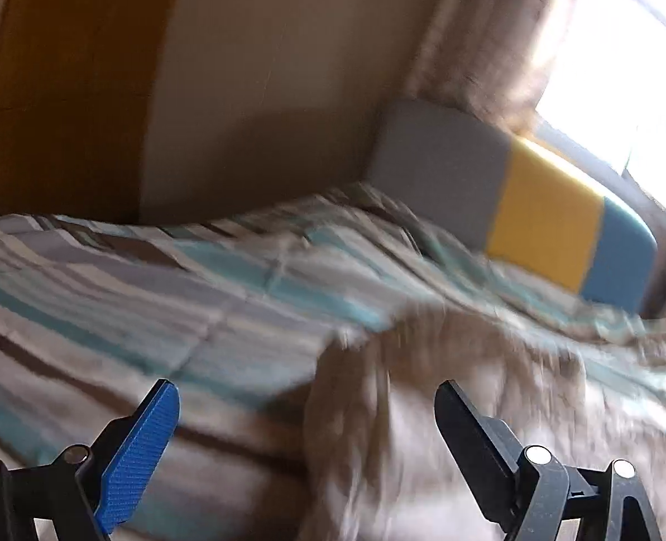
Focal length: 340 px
| the point at (206, 160) range from camera | 1320 mm |
| measured distance the point at (491, 90) to the point at (150, 188) | 1455 mm |
| camera range to the point at (150, 188) | 1424 mm |
| distance the point at (348, 296) to the point at (206, 160) | 1089 mm |
